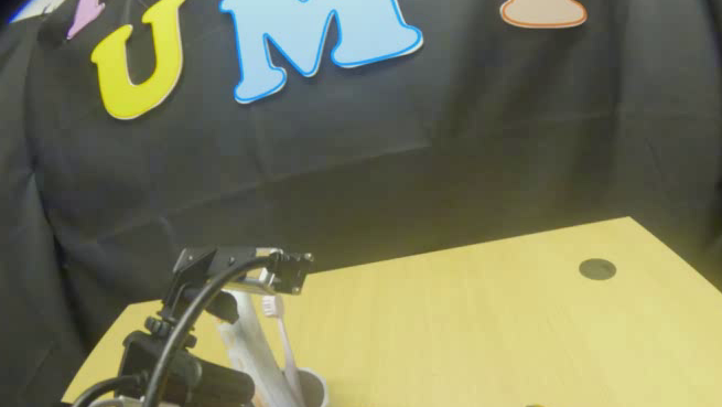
measured depth of the point at (x=334, y=292): 57.1 cm
the point at (x=614, y=93) depth estimate: 45.2 cm
the point at (x=626, y=96) depth (from camera): 44.6 cm
the point at (x=601, y=332)/the point at (x=448, y=298) farther from lens: The point at (x=448, y=298)
depth at the point at (x=566, y=278): 42.9 cm
point-to-point distance the point at (x=397, y=205)–the point at (x=334, y=292): 20.2 cm
the point at (x=397, y=205) depth estimate: 62.1 cm
